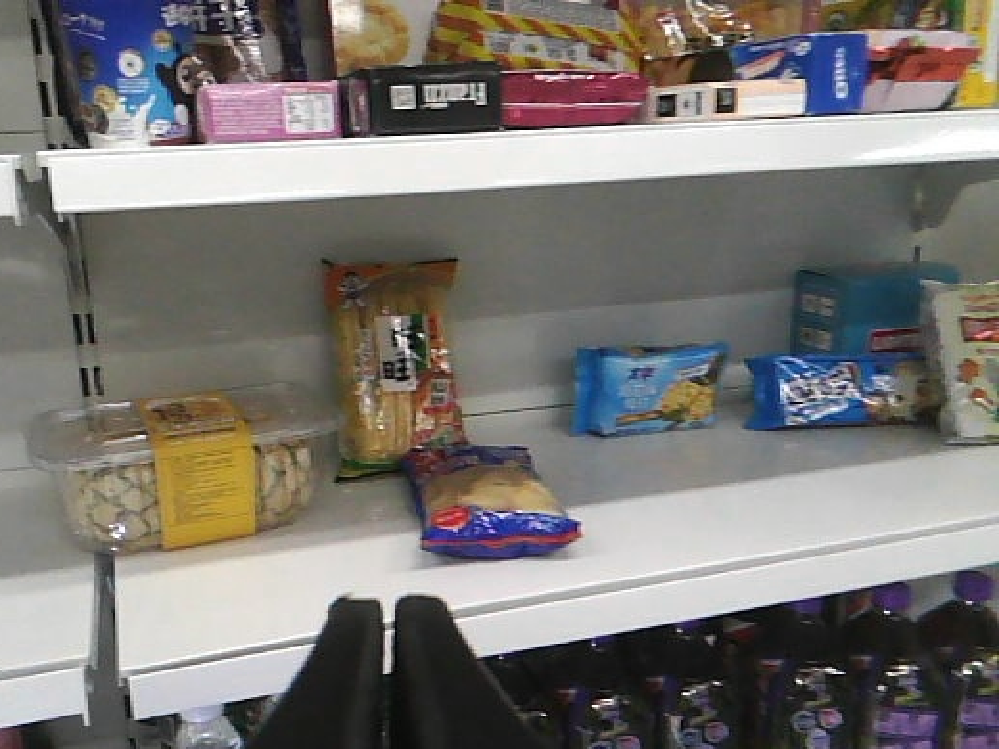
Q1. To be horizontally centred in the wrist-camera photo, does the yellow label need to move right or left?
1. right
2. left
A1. 1

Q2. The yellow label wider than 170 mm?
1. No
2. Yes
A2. 1

